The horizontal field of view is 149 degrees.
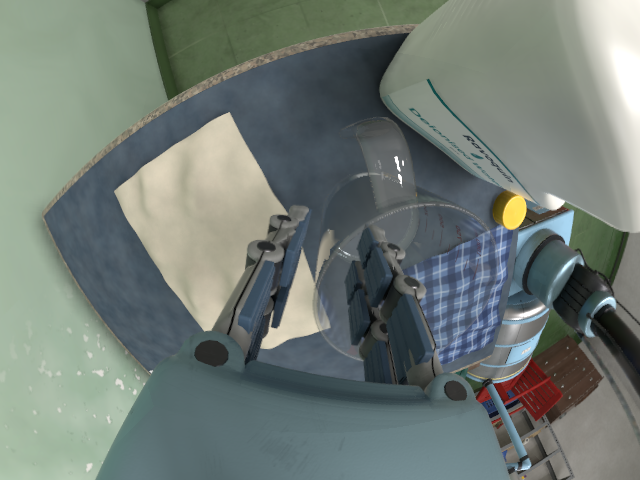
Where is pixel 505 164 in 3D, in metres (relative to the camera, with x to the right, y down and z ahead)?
(0.124, -0.050, 0.126)

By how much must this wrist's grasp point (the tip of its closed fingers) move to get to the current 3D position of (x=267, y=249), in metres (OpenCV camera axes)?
(-0.025, -0.010, -0.055)

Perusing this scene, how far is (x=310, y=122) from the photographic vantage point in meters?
0.220

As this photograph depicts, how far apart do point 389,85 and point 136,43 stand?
3.441 feet

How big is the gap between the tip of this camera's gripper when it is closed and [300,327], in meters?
0.218

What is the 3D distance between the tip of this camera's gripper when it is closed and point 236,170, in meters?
0.152

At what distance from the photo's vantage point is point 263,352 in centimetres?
35.9

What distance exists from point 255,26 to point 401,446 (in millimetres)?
1202

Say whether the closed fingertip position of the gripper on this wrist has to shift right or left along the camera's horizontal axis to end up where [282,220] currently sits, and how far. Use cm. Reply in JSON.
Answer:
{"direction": "left", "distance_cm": 2.4}

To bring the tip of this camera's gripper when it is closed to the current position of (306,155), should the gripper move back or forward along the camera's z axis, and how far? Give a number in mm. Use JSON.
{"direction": "forward", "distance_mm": 86}

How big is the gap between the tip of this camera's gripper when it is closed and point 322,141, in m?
0.137

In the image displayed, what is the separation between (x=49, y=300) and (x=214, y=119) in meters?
0.451

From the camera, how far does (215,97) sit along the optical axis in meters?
0.204

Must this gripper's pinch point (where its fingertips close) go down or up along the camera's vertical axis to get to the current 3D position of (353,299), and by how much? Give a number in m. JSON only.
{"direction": "down", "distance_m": 0.022}

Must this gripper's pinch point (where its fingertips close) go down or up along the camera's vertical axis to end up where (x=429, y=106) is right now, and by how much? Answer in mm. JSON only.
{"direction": "up", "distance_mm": 100}

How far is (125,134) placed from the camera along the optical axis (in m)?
0.212

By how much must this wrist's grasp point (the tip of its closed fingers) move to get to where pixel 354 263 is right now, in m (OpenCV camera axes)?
(0.018, 0.002, 0.017)

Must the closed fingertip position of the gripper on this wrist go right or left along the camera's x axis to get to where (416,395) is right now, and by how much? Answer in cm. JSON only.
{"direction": "right", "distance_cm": 1.9}

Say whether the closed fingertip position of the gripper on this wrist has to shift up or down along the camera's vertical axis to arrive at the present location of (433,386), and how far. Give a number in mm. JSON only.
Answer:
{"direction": "down", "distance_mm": 25}

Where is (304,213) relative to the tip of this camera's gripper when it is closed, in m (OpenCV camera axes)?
(-0.014, -0.029, -0.006)
